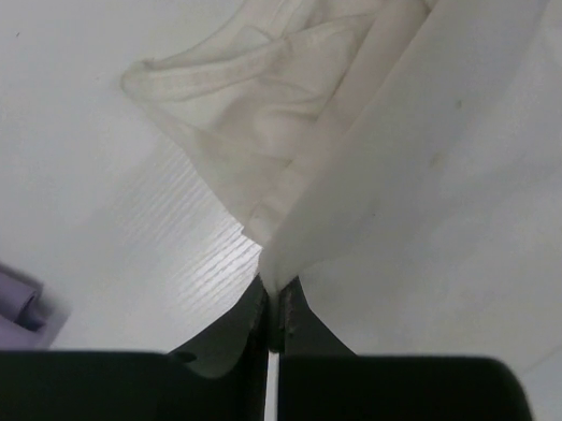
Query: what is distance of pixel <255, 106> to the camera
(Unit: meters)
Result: 0.246 m
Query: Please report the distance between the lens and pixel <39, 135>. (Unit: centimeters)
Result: 27.4 cm
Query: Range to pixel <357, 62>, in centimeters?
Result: 23.5 cm
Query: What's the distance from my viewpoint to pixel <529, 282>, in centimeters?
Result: 25.0 cm
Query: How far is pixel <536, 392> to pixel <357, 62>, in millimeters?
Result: 237 mm
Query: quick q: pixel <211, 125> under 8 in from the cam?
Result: nope
